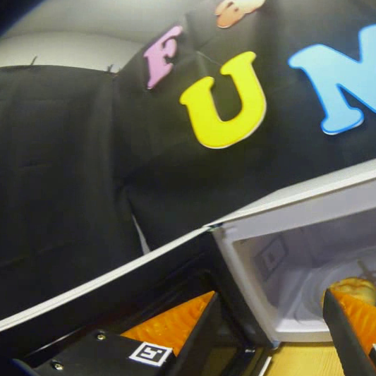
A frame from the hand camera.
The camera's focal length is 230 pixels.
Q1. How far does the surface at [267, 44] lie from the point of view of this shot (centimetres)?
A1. 54.7 centimetres

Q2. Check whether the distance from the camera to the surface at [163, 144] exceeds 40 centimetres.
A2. Yes

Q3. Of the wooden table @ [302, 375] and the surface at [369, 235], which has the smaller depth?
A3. The wooden table @ [302, 375]

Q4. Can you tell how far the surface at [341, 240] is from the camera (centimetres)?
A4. 38.7 centimetres

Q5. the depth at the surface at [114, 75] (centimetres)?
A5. 120.3 centimetres

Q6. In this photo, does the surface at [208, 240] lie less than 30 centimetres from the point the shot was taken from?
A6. Yes

